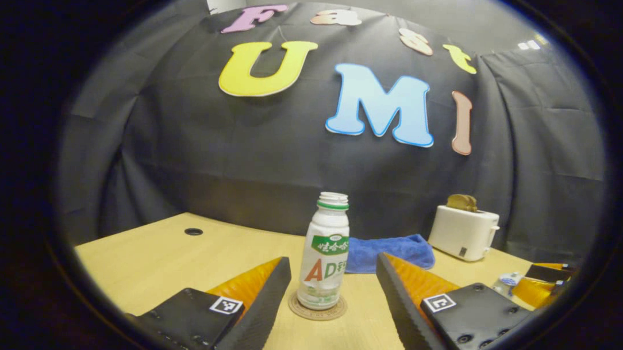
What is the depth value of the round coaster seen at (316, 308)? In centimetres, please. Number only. 19.8
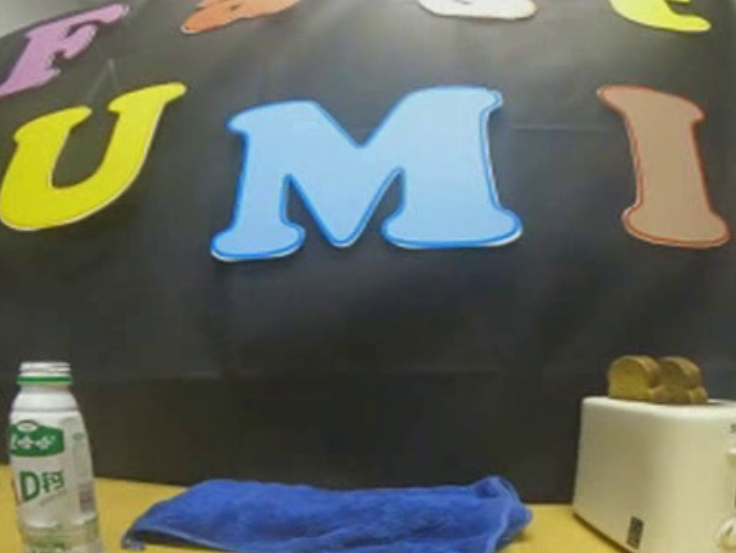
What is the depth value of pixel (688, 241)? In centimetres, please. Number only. 57.0
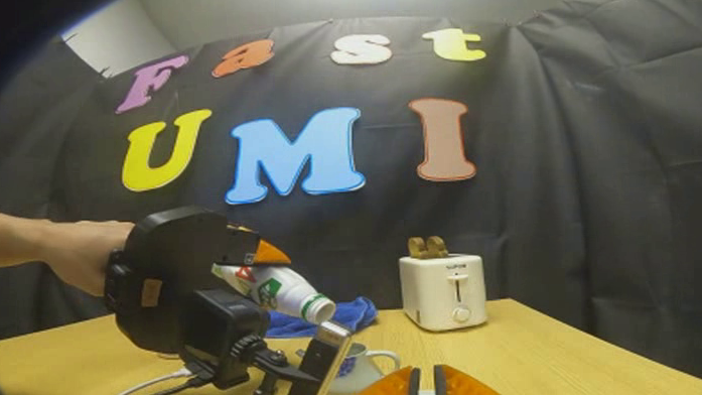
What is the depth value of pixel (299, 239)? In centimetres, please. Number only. 72.3
